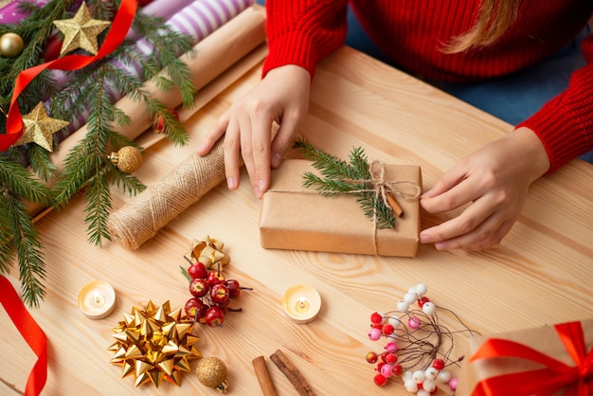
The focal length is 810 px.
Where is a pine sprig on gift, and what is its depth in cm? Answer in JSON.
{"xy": [346, 180], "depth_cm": 98.5}
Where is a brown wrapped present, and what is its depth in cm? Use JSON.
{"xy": [335, 216], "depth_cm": 97.4}
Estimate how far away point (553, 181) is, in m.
1.049
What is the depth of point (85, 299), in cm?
95.6
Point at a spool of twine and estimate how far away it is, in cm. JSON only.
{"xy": [167, 198], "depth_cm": 99.5}
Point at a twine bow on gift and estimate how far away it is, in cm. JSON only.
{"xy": [386, 189], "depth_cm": 98.4}
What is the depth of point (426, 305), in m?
0.938
